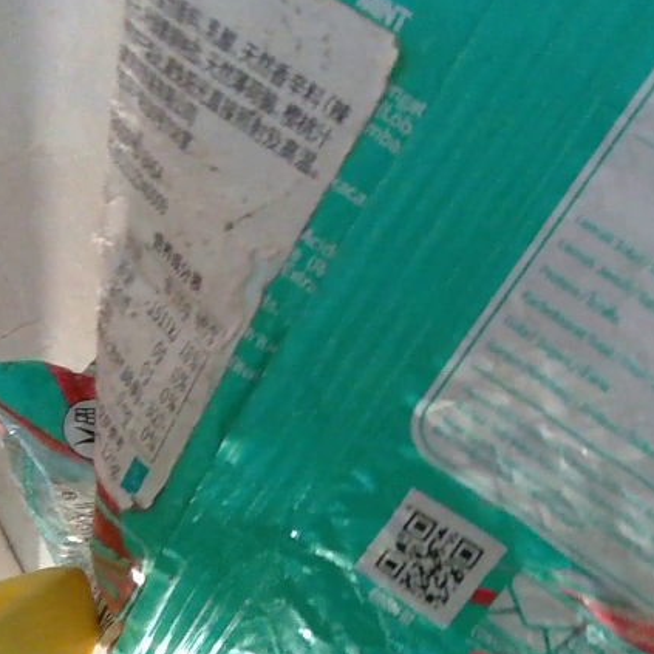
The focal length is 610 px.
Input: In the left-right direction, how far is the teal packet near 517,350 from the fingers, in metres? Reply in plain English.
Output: The sideways correction needed to align the end effector with the teal packet near 517,350 is 0.011 metres right.
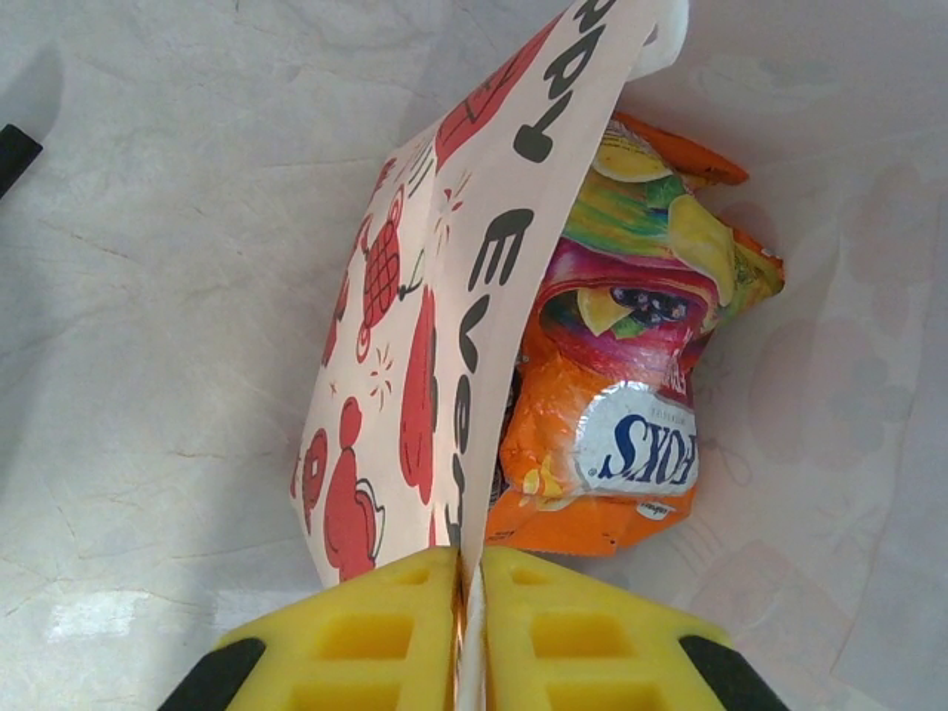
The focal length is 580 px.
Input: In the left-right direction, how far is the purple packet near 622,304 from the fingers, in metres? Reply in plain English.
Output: The sideways correction needed to align the end effector with the purple packet near 622,304 is 0.046 metres right.
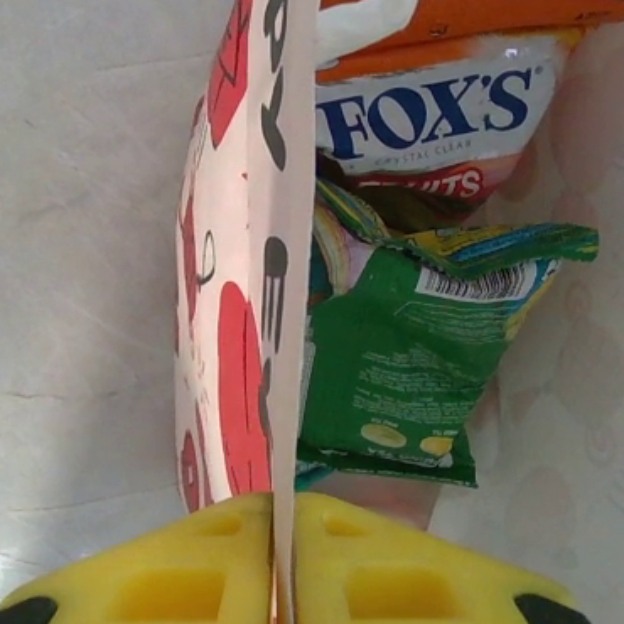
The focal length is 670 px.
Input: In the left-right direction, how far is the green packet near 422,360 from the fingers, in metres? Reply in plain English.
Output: The sideways correction needed to align the end effector with the green packet near 422,360 is 0.049 metres right.
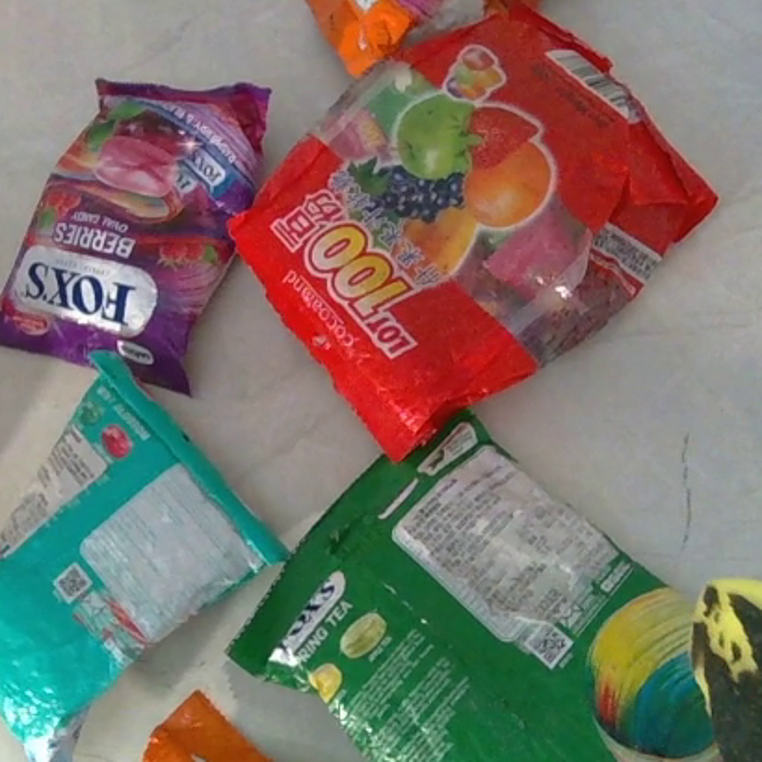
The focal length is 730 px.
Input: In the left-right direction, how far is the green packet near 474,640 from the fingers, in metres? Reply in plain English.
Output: The sideways correction needed to align the end effector with the green packet near 474,640 is 0.053 metres right.
